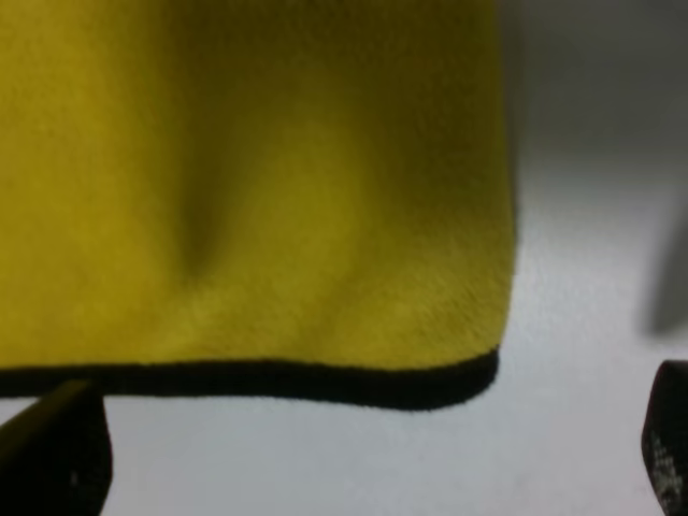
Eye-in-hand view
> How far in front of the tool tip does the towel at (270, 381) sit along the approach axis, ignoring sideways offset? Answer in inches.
The towel at (270, 381) is 1.9in ahead.
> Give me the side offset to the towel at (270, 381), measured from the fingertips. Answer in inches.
For the towel at (270, 381): 1.0in to the left.
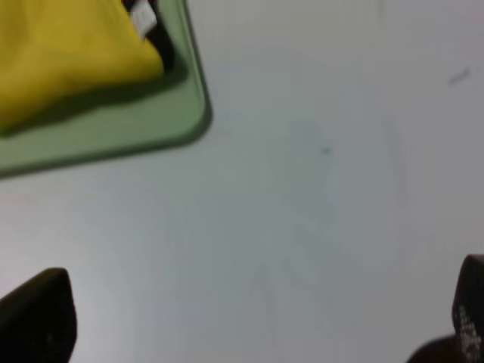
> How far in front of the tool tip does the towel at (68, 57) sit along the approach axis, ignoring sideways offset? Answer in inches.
The towel at (68, 57) is 11.7in ahead.
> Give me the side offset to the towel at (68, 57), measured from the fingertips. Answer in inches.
For the towel at (68, 57): 5.9in to the left.
